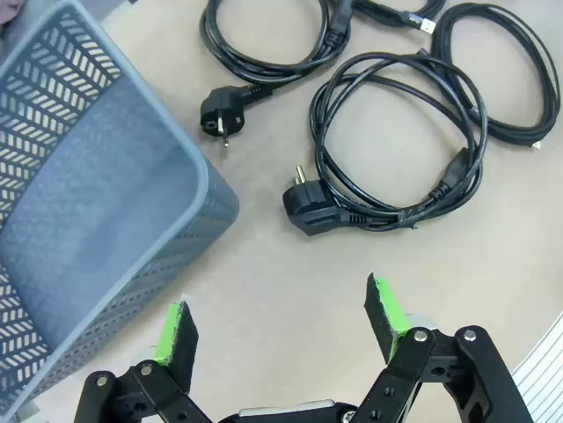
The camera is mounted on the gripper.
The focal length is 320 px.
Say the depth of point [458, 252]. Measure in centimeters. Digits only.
25.4
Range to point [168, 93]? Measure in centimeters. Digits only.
28.5
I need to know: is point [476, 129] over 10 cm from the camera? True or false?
true
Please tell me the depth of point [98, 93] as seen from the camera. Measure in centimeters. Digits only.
28.3
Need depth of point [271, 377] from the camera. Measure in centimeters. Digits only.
26.0
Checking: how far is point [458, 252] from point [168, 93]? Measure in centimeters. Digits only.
31.1
